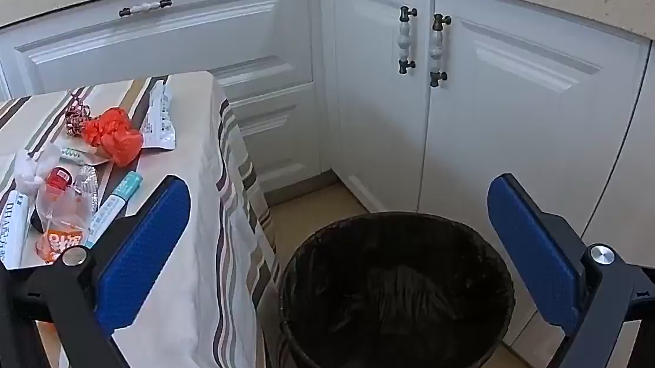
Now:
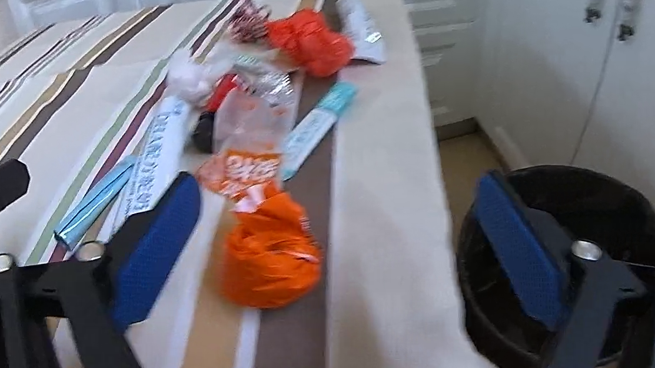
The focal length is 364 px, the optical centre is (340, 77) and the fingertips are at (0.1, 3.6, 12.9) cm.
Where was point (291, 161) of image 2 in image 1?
[92, 237]
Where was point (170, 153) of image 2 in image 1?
[15, 233]
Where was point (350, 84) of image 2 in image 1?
[138, 173]
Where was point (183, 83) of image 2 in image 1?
[23, 178]
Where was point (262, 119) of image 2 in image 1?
[68, 206]
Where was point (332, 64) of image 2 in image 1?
[125, 157]
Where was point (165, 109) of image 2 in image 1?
[11, 200]
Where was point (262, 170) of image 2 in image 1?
[72, 243]
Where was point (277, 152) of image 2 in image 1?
[79, 230]
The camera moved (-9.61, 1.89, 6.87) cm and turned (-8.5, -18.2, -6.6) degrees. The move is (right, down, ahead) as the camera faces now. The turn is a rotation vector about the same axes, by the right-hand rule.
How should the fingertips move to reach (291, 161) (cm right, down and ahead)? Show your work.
Match in image 1: (92, 237)
Lens distortion: too large to triangulate
Depth by eye ≈ 21.1 cm
Right of the camera = (x - centre x) * depth / focal length = (291 - 340) * 21.1 / 364 = -2.8 cm
Down from the camera = (y - centre y) * depth / focal length = (161 - 77) * 21.1 / 364 = 4.9 cm
From the fingertips = (right, down, depth) - fingertips = (-2.8, 4.9, 21.1) - (0.1, 3.6, 12.9) = (-2.9, 1.3, 8.2) cm
Between the fingers? no
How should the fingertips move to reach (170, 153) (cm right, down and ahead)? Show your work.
Match in image 1: (15, 233)
Lens distortion: too large to triangulate
Depth by eye ≈ 19.6 cm
Right of the camera ≈ -10.1 cm
Down from the camera ≈ 4.5 cm
From the fingertips = (right, down, depth) - fingertips = (-10.1, 4.5, 19.6) - (0.1, 3.6, 12.9) = (-10.2, 0.9, 6.7) cm
Between the fingers? no
